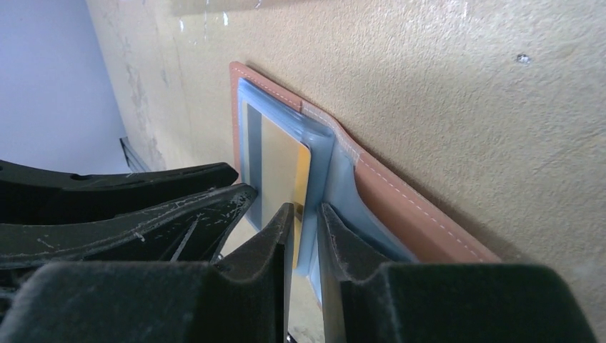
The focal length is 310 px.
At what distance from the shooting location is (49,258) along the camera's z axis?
110 mm

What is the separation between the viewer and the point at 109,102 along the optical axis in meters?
0.605

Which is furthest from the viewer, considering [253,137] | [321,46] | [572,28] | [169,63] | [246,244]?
[169,63]

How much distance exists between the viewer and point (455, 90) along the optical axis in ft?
0.289

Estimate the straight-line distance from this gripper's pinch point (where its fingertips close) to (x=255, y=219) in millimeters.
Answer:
67

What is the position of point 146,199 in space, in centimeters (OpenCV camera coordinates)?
(-8.8, 1.2, 16.8)

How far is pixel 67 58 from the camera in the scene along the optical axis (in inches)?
21.25

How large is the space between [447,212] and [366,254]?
0.037 meters

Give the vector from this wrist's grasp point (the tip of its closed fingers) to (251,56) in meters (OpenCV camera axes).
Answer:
(-0.029, -0.079, 0.015)

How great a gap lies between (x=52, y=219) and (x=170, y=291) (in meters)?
0.156

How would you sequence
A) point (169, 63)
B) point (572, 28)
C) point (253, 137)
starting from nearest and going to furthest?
point (572, 28), point (253, 137), point (169, 63)

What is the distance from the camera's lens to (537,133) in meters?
0.076

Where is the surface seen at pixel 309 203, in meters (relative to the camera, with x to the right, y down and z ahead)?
(0.000, 0.013, 0.150)

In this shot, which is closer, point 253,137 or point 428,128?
point 428,128

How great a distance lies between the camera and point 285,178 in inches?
6.15

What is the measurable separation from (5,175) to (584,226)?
208mm

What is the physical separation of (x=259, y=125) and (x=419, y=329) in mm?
143

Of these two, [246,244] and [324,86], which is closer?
[246,244]

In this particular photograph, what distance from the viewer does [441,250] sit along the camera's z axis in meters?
0.100

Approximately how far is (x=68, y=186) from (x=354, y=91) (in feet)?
0.459

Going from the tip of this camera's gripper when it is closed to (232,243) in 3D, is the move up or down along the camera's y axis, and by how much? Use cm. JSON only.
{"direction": "down", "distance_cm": 4.7}

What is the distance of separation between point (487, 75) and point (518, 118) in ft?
0.045

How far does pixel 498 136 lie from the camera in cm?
8.3

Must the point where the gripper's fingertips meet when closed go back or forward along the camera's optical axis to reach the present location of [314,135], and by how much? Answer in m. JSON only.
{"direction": "back", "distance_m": 0.021}

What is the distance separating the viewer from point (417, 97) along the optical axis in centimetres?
9.8

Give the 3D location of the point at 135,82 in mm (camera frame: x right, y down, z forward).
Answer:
(-225, -122, 399)

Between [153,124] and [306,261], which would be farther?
[153,124]
